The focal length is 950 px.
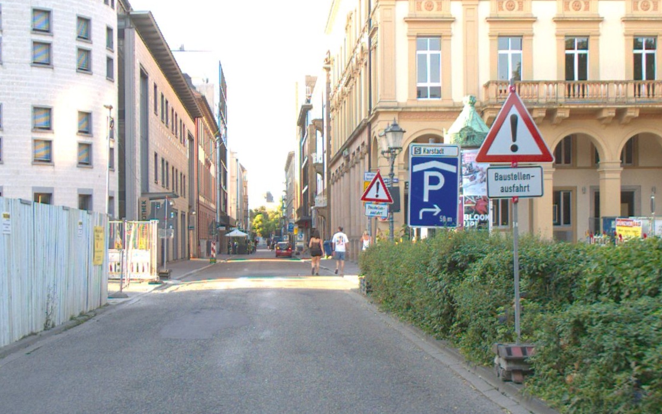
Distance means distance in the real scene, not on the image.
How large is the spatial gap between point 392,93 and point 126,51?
12634 millimetres

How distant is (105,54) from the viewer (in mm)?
39542

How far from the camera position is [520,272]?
467 inches

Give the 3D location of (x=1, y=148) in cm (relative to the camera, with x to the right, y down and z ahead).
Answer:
(-1260, -216, 3610)

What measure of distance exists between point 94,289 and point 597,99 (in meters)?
31.0

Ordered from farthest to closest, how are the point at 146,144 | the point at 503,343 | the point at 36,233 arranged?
the point at 146,144
the point at 36,233
the point at 503,343

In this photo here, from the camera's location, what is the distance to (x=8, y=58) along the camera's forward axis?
119ft

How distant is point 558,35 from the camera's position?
46.0 meters

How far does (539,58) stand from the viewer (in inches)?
1810

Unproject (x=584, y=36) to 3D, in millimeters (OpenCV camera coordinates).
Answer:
(12038, -7675, 46159)

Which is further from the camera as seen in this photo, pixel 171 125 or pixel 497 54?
pixel 171 125

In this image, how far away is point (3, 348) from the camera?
12928 millimetres

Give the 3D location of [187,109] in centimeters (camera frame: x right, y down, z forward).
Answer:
(-1135, -733, 7490)

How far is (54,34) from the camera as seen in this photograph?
3715 centimetres

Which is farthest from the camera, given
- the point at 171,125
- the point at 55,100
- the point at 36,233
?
the point at 171,125

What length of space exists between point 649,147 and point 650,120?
14.8 ft

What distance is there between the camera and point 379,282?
70.6 feet

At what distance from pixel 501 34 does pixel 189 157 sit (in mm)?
37823

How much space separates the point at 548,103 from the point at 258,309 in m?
27.4

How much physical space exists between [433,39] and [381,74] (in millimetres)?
3008

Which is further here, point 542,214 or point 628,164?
point 628,164

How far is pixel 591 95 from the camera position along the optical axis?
45.0 m

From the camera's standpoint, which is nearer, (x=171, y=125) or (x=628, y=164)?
(x=628, y=164)
